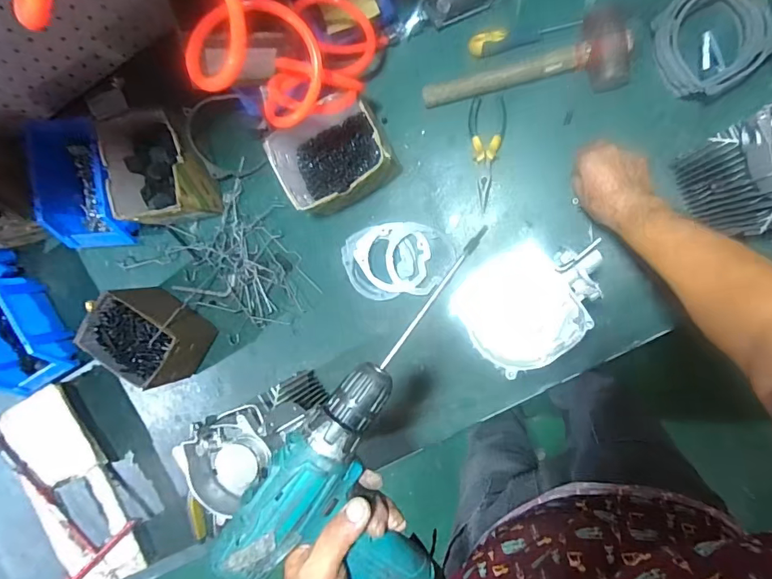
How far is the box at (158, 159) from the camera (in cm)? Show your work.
Edge pixels: (147, 108), (170, 223)
Actual size across the line of sight ≈ 17.3 cm
Apparent size = √((170 − 147)² + (223 − 108)²) = 117 px
Focal length ≈ 440 px
Depth = focal length × actual size ÷ apparent size = 440 × 17.3 ÷ 117 = 65.1 cm
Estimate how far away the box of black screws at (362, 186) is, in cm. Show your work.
Edge pixels: (279, 183), (382, 132)
Actual size across the line of sight ≈ 16.1 cm
Apparent size = √((382 − 279)² + (183 − 132)²) = 115 px
Depth = focal length × actual size ÷ apparent size = 440 × 16.1 ÷ 115 = 61.6 cm
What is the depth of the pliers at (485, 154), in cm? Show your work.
Edge pixels: (482, 97), (482, 213)
Actual size across the line of sight ≈ 16.6 cm
Apparent size = 213 − 97 = 116 px
Depth = focal length × actual size ÷ apparent size = 440 × 16.6 ÷ 116 = 63.0 cm
